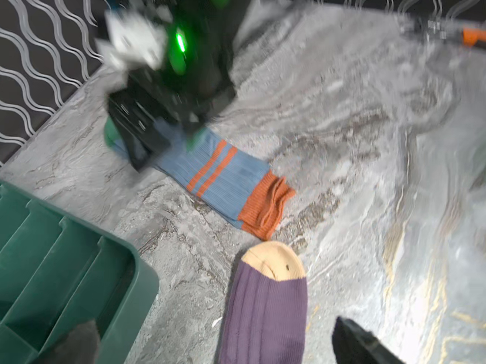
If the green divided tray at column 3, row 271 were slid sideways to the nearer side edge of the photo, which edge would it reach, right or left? left
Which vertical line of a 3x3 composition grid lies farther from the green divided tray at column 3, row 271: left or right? right
